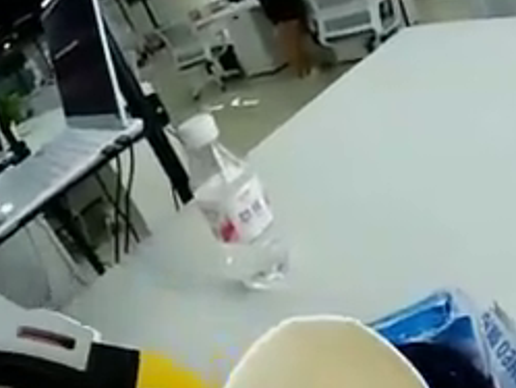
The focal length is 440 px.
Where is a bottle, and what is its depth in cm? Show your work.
Location: (228, 189)
Opposite edges: (203, 214), (262, 188)
Size in the image = √((262 - 203)² + (214 - 188)²) = 64 px
Actual size ≈ 5.7 cm
Depth = focal length · actual size / size in the image = 440 · 5.7 / 64 = 39.2 cm
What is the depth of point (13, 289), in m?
1.746
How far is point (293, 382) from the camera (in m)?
0.120
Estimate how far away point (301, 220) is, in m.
0.492
